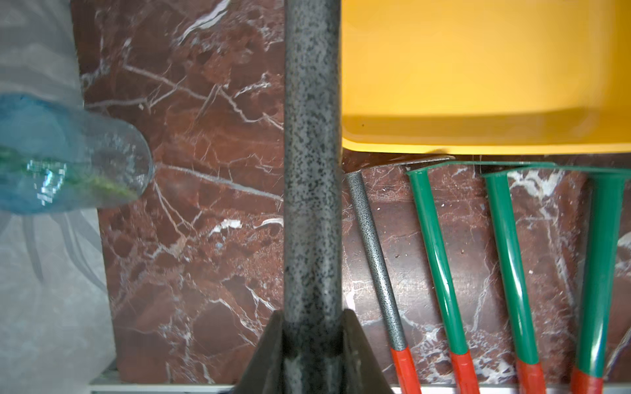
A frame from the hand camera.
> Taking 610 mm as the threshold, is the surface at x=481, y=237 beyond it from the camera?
No.
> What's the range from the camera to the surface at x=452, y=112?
288 mm.
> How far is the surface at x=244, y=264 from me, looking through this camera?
331 mm.
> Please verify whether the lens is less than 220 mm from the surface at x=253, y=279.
No.
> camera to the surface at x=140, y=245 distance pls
346 mm.
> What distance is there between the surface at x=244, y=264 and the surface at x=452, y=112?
349 mm.
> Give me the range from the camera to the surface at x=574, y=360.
295 mm.
